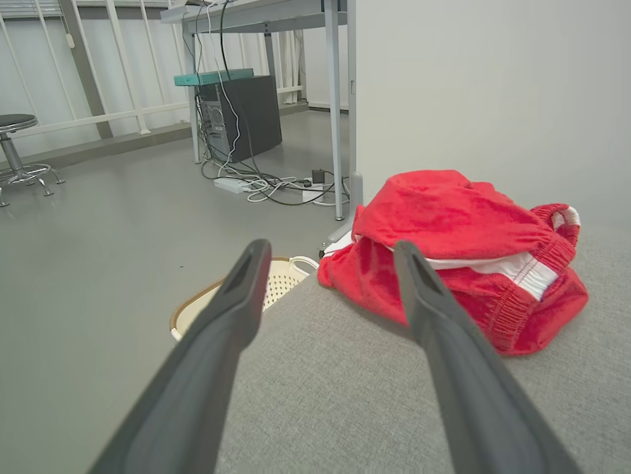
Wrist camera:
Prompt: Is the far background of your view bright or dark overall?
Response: Bright

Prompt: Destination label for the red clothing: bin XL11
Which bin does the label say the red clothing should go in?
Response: Bin XL11

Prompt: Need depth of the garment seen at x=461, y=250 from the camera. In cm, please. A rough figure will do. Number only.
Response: 21

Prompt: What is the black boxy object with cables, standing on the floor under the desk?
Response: A desktop computer tower

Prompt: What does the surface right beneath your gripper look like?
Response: It is a flat, grey surface that looks like fabric.

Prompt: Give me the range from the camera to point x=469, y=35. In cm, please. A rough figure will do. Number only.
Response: 64

